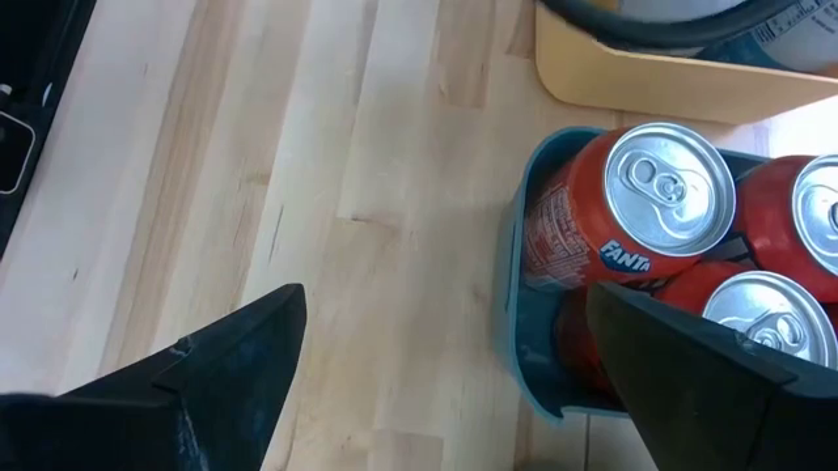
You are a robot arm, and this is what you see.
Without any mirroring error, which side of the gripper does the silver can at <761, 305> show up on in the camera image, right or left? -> right
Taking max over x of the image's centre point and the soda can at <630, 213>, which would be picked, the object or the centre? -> the object
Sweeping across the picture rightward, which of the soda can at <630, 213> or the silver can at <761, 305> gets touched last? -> the silver can
